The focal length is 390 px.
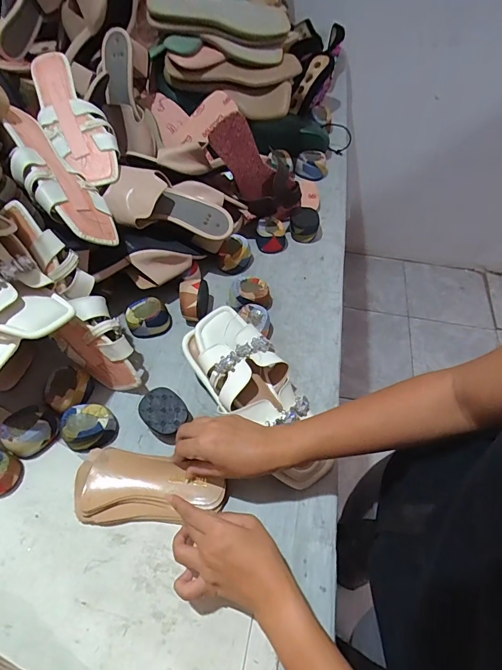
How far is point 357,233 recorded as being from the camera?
62.00 inches

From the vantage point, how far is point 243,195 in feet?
2.051

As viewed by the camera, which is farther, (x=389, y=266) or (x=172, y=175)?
(x=389, y=266)

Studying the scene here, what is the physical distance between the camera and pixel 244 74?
64.2cm

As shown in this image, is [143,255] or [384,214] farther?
[384,214]

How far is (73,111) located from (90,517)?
1.754ft

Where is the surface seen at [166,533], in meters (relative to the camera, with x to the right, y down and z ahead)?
(-0.094, 0.221, 0.431)

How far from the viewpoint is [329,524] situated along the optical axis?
44.2 centimetres

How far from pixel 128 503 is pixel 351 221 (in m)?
1.366

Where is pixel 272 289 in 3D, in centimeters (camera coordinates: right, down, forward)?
(3.5, -7.4, 63.2)

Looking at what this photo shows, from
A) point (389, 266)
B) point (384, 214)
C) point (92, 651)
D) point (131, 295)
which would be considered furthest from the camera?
point (389, 266)

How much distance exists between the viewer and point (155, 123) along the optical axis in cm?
66.2

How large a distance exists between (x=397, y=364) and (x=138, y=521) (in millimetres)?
1236

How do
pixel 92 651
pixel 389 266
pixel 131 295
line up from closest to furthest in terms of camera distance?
pixel 92 651 < pixel 131 295 < pixel 389 266

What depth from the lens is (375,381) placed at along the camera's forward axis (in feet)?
4.636

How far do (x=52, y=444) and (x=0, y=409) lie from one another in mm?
87

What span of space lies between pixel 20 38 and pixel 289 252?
1.997 ft

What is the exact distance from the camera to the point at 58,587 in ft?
1.312

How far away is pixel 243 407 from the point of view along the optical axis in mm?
467

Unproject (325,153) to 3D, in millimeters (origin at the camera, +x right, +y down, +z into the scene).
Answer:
(148, -363, 773)

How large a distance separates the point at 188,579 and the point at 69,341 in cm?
30.6

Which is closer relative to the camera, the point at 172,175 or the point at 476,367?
the point at 476,367

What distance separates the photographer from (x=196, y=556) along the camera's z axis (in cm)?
37.2
